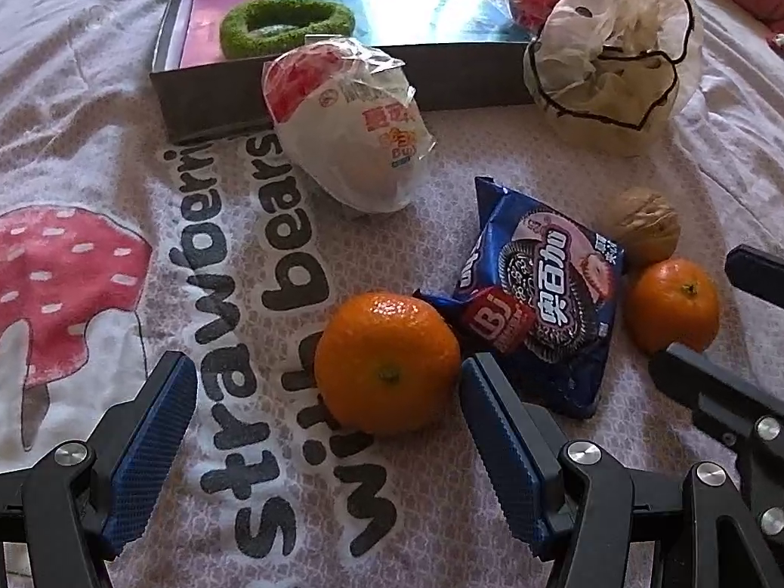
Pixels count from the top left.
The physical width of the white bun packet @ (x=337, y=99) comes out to 46 millimeters.
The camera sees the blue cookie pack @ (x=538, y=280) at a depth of 132 millimeters.
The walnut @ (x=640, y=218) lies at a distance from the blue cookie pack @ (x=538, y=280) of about 57 millimeters.
